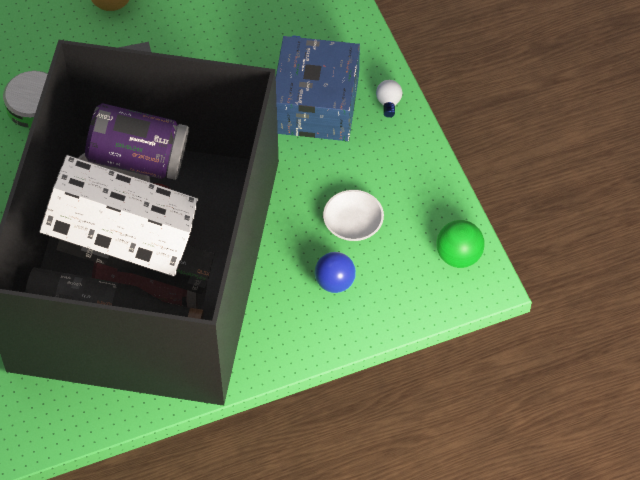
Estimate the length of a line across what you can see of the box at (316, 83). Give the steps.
Physical size ≈ 14.2 cm
Opposite edges: (311, 136), (321, 40)
Size in pixels = √((321 - 311)² + (136 - 40)²) = 97 px
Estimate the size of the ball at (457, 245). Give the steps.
Physical size ≈ 6.5 cm
Opposite edges: (443, 260), (476, 227)
Size in pixels = √((476 - 443)² + (260 - 227)²) = 47 px
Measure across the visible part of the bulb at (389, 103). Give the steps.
Physical size ≈ 5.5 cm
Opposite edges: (389, 80), (389, 117)
Size in pixels = 117 - 80 = 37 px
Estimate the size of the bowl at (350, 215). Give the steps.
Physical size ≈ 8.5 cm
Opposite edges: (323, 215), (383, 215)
Size in pixels = 383 - 323 = 60 px
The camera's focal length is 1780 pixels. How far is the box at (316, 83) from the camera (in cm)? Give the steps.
Depth = focal length × physical size / size in pixels = 1780 × 14.2 / 97 = 260.6 cm
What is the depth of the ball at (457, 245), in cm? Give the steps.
Depth = focal length × physical size / size in pixels = 1780 × 6.5 / 47 = 246.2 cm
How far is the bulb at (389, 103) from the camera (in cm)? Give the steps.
Depth = focal length × physical size / size in pixels = 1780 × 5.5 / 37 = 264.6 cm
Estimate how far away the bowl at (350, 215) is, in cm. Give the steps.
Depth = focal length × physical size / size in pixels = 1780 × 8.5 / 60 = 252.2 cm
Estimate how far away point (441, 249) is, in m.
2.455
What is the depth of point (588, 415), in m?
3.224
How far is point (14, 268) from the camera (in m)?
2.350
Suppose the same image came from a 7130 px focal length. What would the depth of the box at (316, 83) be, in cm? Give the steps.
Depth = focal length × physical size / size in pixels = 7130 × 14.2 / 97 = 1043.8 cm
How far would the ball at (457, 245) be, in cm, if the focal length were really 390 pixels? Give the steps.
Depth = focal length × physical size / size in pixels = 390 × 6.5 / 47 = 53.9 cm
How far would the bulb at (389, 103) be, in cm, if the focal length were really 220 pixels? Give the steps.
Depth = focal length × physical size / size in pixels = 220 × 5.5 / 37 = 32.7 cm
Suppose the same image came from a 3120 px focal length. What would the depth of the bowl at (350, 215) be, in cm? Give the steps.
Depth = focal length × physical size / size in pixels = 3120 × 8.5 / 60 = 442.0 cm
